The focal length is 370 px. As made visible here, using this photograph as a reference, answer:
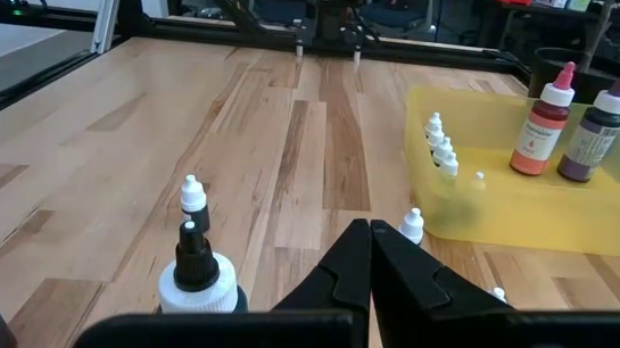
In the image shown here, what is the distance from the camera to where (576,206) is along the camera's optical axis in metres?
0.270

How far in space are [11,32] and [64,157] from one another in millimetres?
483

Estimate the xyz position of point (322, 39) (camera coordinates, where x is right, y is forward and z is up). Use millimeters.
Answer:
(24, 681, 248)

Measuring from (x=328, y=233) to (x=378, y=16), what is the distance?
2294mm

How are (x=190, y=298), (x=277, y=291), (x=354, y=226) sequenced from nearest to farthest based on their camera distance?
(x=354, y=226)
(x=190, y=298)
(x=277, y=291)

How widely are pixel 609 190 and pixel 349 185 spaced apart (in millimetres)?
284

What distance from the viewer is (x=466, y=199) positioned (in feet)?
0.918

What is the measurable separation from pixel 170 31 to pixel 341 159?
1.637ft

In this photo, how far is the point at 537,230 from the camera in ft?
0.947

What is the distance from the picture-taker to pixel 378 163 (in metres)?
0.392

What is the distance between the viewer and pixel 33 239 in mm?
277

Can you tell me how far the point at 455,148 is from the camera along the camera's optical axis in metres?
0.430

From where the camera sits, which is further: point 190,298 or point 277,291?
point 277,291

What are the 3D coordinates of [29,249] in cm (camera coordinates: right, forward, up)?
(-19.4, 26.9, -5.2)

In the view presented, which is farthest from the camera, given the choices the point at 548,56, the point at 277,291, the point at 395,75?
the point at 395,75

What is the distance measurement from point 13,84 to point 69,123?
0.473 ft

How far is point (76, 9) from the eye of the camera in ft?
2.301

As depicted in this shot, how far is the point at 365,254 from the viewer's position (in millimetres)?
80

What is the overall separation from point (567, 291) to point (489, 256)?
0.057 m

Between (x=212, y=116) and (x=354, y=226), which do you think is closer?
(x=354, y=226)

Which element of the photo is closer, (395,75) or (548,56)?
(548,56)

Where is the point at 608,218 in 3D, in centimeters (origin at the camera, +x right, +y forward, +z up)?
(23.2, 27.2, -3.5)

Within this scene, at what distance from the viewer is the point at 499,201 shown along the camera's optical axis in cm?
27.7
